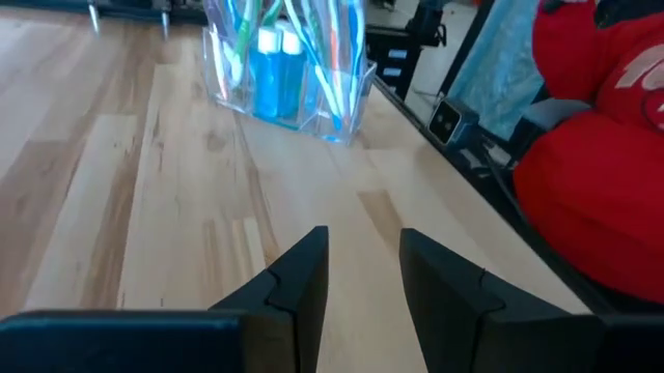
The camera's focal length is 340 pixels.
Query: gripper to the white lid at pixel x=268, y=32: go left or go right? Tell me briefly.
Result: Compared with the jaws, the white lid at pixel x=268, y=32 is off to the left.
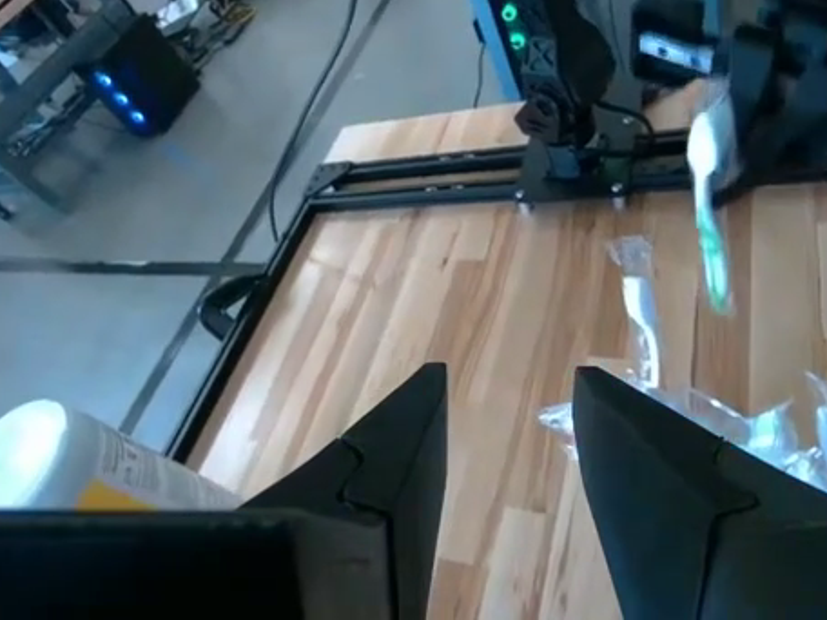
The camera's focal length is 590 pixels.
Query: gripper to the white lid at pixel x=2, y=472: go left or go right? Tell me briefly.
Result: Compared with the jaws, the white lid at pixel x=2, y=472 is off to the left.
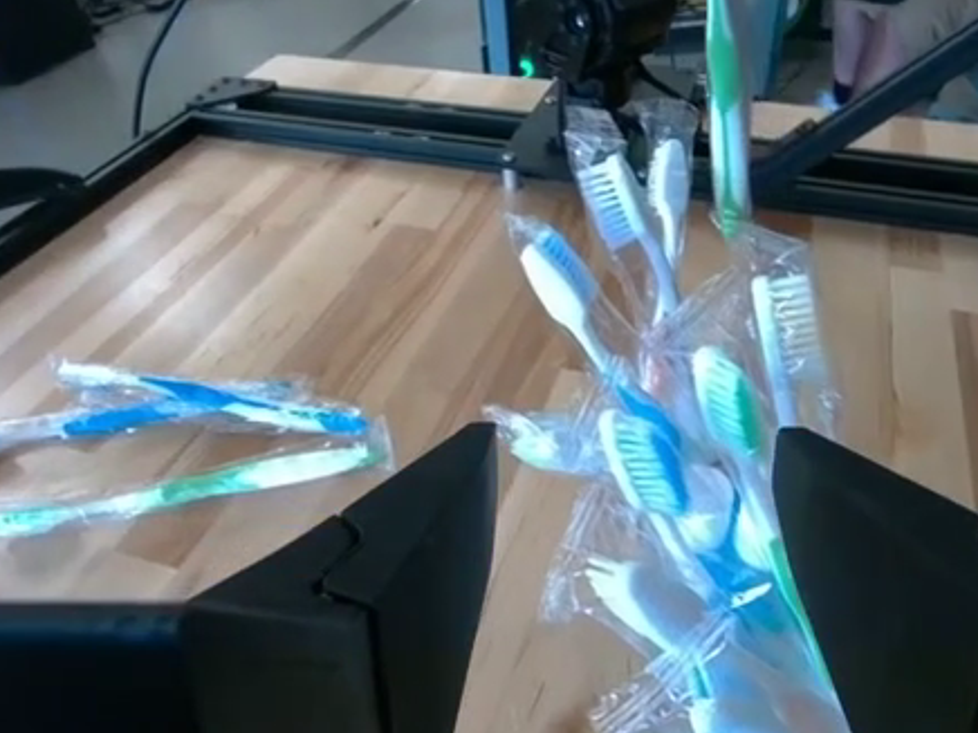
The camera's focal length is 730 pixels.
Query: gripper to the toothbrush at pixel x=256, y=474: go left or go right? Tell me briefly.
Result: Compared with the jaws, the toothbrush at pixel x=256, y=474 is off to the left.
